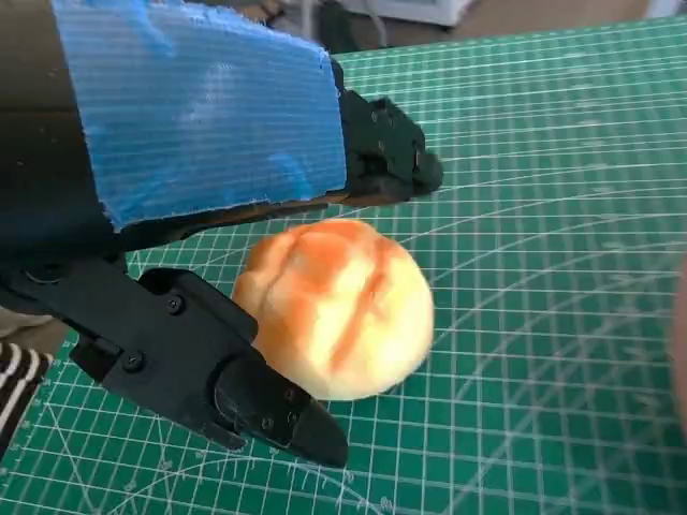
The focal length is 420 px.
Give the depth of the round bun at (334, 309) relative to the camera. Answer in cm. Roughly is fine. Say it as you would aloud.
Fourteen centimetres
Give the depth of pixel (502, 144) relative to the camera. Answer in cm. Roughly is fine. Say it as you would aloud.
Twenty-two centimetres
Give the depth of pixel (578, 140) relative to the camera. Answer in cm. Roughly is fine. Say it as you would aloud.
Twenty-one centimetres
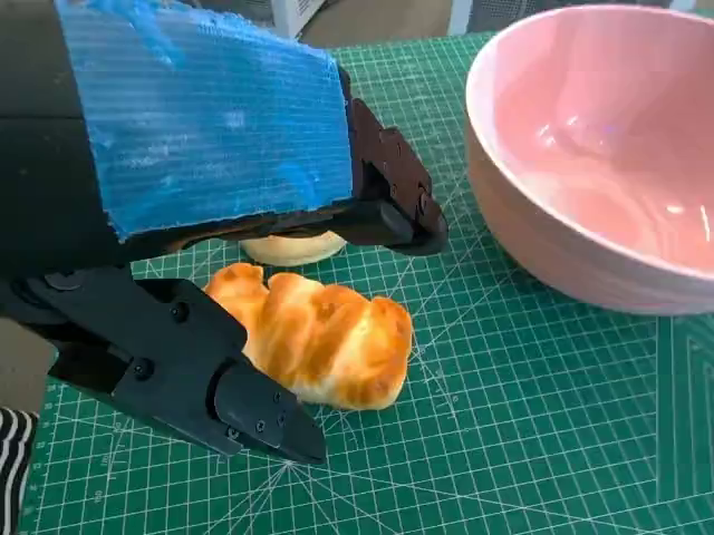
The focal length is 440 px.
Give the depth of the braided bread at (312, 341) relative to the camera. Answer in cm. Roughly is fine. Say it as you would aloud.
Twenty centimetres
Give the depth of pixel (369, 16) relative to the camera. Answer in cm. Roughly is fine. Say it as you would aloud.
One hundred seventy-five centimetres
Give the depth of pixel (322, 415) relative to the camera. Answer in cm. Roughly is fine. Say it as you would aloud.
Twenty-three centimetres
